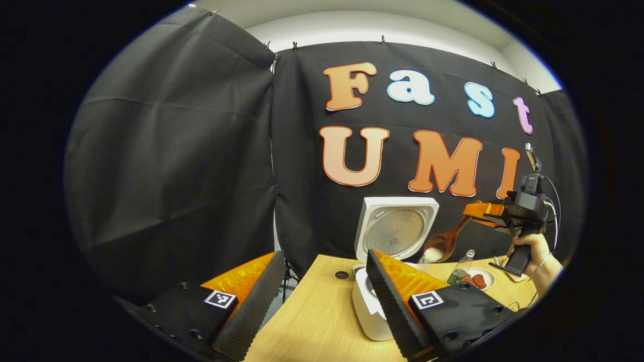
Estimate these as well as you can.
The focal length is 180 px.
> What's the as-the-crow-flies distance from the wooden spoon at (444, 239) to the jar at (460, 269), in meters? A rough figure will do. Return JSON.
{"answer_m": 0.25}
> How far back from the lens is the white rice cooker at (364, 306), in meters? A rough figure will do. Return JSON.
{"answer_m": 0.31}
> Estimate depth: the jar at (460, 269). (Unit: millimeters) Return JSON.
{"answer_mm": 369}
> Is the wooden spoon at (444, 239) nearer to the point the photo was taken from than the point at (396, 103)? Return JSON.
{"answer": true}
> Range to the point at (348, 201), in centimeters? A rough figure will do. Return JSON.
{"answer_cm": 83}
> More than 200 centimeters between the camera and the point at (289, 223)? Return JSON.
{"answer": false}
